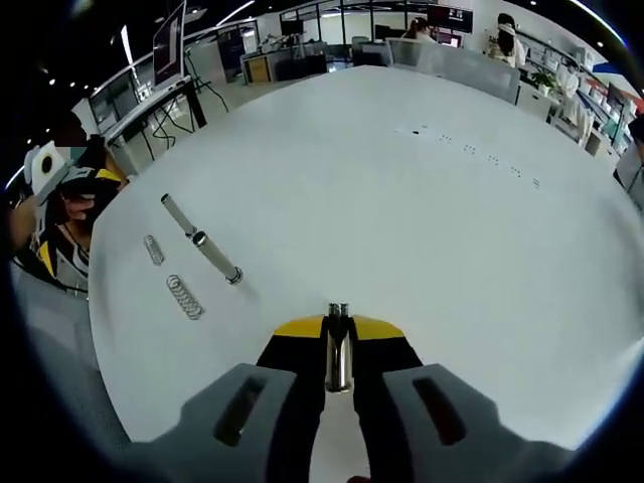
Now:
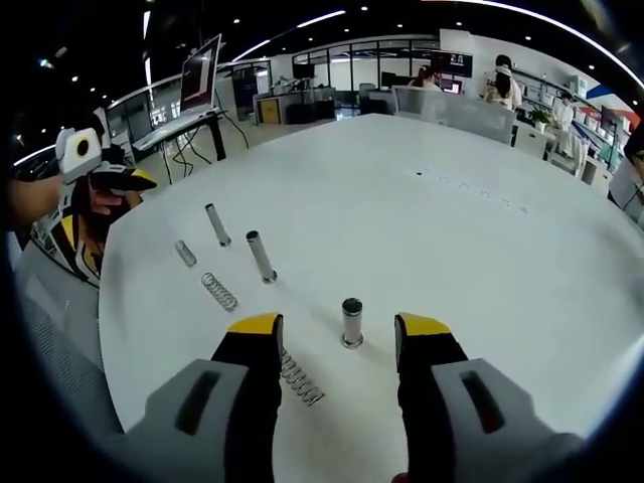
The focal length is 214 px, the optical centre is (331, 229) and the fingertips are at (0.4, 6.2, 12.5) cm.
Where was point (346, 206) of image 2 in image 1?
[330, 174]
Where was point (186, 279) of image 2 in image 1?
[156, 279]
